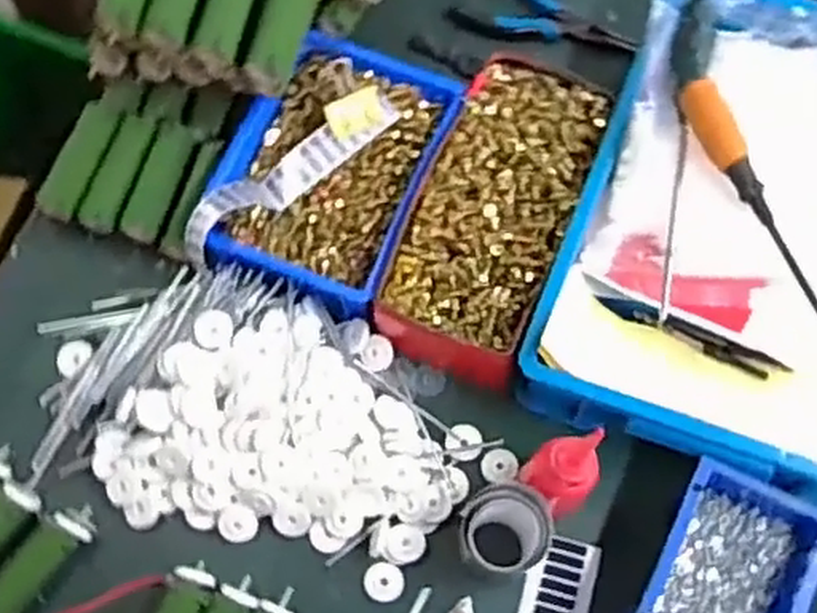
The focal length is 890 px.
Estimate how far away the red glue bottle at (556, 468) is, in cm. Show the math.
Edges: (537, 494), (604, 431)
Real size ≈ 6.4 cm
Size in the image = √((604 - 537)² + (494 - 431)²) = 92 px
Depth = focal length · real size / size in the image = 890 · 6.4 / 92 = 61.9 cm
